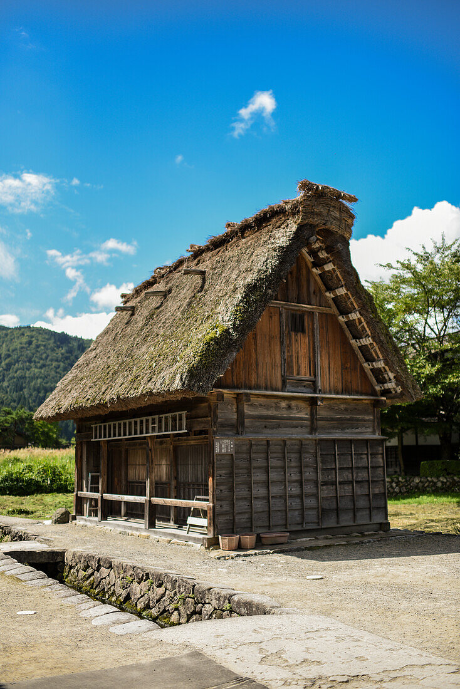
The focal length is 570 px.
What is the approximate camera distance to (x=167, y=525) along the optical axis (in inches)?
568

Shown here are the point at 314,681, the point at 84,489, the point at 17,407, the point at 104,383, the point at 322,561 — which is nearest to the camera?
the point at 314,681

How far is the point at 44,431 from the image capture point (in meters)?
66.3

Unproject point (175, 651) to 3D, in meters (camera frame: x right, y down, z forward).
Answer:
(-0.44, 2.51, 4.63)

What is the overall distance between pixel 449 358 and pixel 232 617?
18599 mm

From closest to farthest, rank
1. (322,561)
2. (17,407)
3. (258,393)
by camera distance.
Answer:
1. (322,561)
2. (258,393)
3. (17,407)

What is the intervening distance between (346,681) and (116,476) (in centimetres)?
1438

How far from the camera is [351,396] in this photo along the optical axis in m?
13.2

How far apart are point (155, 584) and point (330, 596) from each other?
2298mm

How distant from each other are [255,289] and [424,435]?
16305 mm

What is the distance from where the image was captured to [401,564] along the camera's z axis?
931 cm

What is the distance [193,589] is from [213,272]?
8166mm

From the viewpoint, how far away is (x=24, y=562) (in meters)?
10.2

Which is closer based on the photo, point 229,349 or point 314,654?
point 314,654

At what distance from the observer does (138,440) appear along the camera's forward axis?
1550 centimetres

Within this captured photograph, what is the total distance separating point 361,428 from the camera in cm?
1346

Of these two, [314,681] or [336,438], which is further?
[336,438]

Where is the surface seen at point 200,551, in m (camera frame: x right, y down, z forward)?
(-0.56, 3.91, 10.72)

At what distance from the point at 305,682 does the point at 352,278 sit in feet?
32.3

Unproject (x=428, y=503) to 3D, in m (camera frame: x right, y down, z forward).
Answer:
(7.14, 5.72, 20.34)

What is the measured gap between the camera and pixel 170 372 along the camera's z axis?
1089cm

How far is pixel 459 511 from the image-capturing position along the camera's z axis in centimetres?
1789
